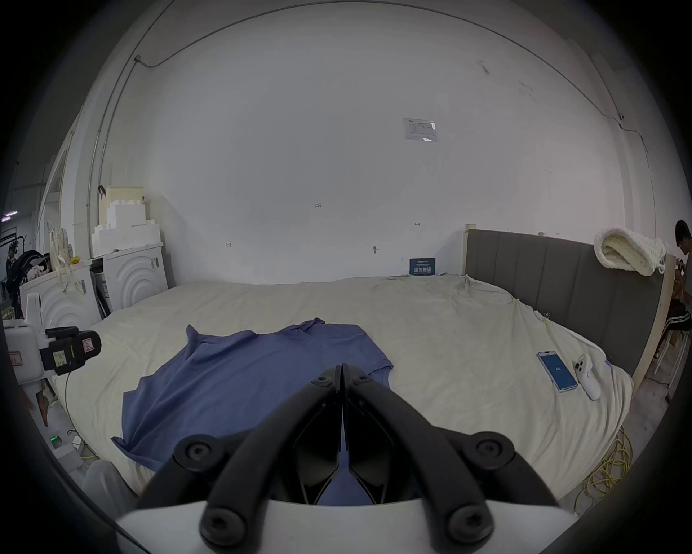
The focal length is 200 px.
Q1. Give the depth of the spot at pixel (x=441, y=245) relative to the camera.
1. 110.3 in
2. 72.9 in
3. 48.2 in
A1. 3

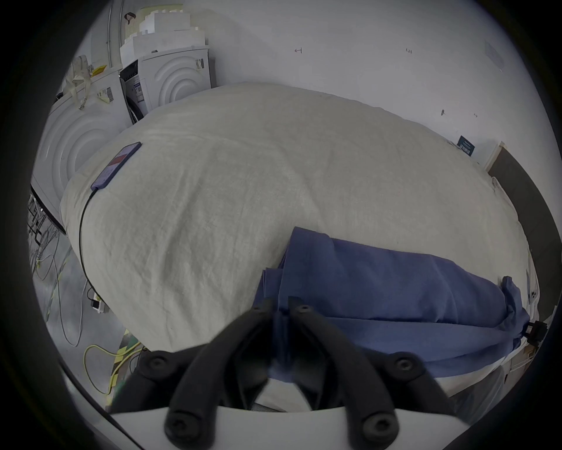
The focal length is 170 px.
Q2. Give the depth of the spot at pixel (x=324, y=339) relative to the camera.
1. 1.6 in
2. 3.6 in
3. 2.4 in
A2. 3

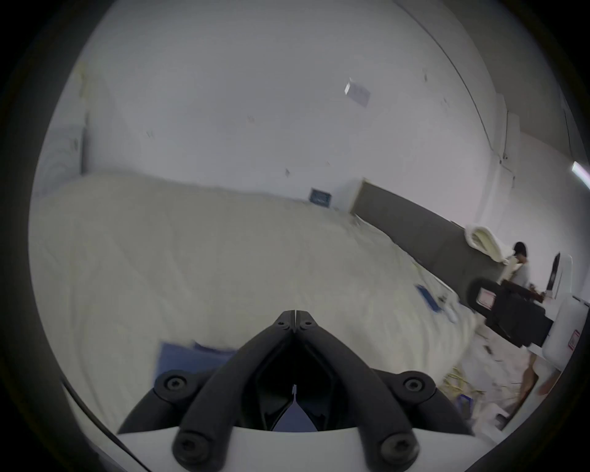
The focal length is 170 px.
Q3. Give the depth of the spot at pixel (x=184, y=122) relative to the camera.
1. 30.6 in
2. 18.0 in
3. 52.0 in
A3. 1

